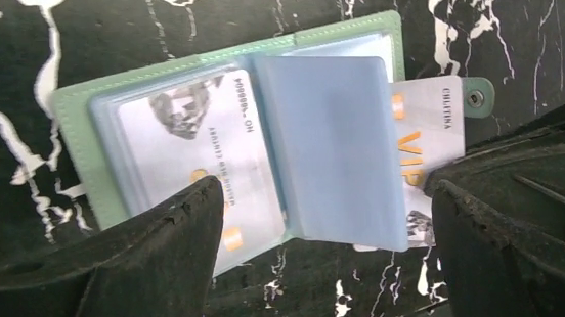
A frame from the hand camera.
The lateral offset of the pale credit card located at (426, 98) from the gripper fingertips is 4 centimetres right.
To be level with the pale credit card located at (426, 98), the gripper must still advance 4 centimetres.
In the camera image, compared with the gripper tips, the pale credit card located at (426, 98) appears higher.
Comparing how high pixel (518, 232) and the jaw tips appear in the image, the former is lower.
